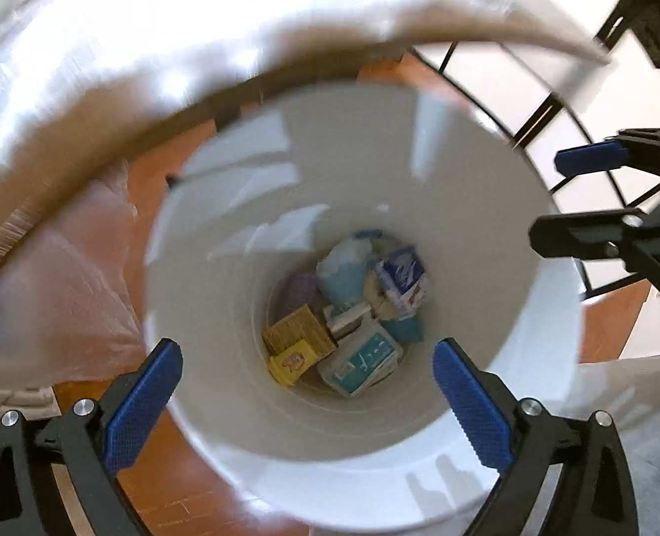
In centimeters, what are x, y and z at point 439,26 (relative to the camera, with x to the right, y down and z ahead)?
(4.9, -10.1, 9.4)

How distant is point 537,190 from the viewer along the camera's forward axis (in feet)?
0.578

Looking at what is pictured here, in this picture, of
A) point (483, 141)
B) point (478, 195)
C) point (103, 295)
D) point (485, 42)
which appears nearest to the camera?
point (485, 42)

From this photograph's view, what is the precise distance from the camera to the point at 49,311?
26.0 centimetres

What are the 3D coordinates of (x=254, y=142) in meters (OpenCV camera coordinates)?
(-0.042, -0.070, 0.158)

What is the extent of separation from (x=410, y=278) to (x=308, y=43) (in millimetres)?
258

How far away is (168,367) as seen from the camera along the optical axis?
9.3cm

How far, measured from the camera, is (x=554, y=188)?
0.920 metres

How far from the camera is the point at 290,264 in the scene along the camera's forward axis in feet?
0.964

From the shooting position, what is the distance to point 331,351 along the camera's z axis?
11.45 inches

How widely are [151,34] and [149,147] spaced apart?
58 mm

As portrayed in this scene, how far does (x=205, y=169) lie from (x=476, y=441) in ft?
0.550

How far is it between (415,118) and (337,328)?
0.670ft

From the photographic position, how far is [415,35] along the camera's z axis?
3.51 inches

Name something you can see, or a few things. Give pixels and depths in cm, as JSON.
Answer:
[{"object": "white bin", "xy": [552, 334], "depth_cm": 17.8}]

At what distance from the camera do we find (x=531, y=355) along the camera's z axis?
0.623 feet

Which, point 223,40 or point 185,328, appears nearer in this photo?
point 223,40

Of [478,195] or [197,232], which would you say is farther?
[478,195]
